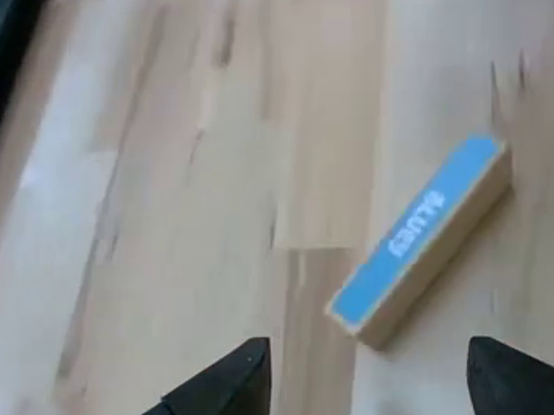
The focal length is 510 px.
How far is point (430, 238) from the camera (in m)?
0.155
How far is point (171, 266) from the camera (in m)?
0.211
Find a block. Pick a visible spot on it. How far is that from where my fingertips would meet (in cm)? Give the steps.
Where the fingertips would meet: pixel (368, 362), depth ≈ 11.0 cm
Block: pixel (416, 249), depth ≈ 15.5 cm
Ahead = object depth − fingertip depth = 15.5 − 11.0 = 4.5 cm
Right of the fingertips ≈ 1.9 cm
Down from the fingertips ≈ -2.7 cm
Distance = √(ahead² + right² + down²) = √(4.5² + 1.9² + (-2.7)²) = 5.6 cm
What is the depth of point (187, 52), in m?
0.255
